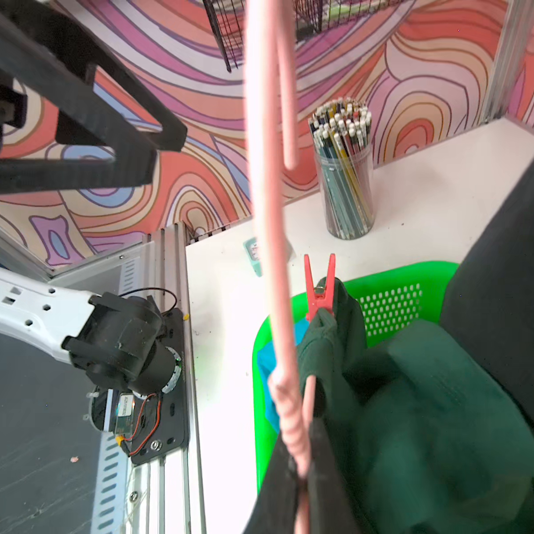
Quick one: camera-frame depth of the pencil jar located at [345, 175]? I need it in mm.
Roughly 425 mm.
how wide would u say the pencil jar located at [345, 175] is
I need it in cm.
Roughly 7.3 cm.
